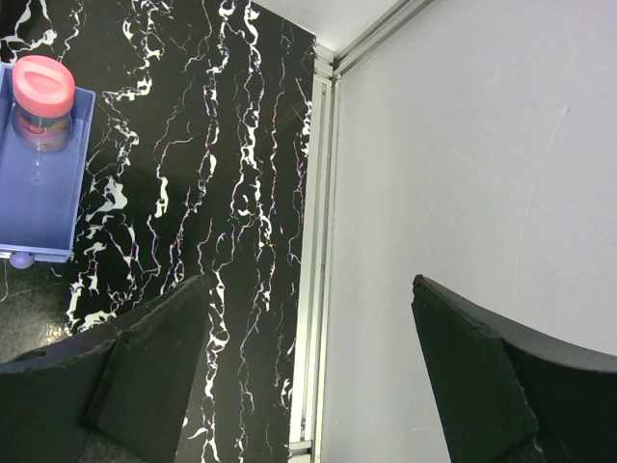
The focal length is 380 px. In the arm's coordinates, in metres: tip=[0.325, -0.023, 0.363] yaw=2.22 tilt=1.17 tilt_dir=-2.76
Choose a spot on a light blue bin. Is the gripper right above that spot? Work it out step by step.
Light blue bin: at (40, 182)
Going straight down, the gripper lands at: (150, 310)
Error right in the image: about -0.124 m
Error up in the image: about 0.131 m
Image right, in the arm's axes = (cos(yaw), sin(yaw)) = (cos(2.22), sin(2.22)) = (-0.605, 0.797)
Image up, in the arm's axes = (-sin(yaw), cos(yaw)) = (-0.797, -0.605)
Move = error right * image right + error up * image up = -0.124 * (-0.605, 0.797) + 0.131 * (-0.797, -0.605) = (-0.029, -0.178) m
Target = tip + move = (0.325, -0.023) + (-0.029, -0.178) = (0.296, -0.201) m
Distance to move = sqrt((-0.029)^2 + (-0.178)^2) = 0.180 m
Lined up (within 0.02 m)? 0.180 >= 0.02, so no
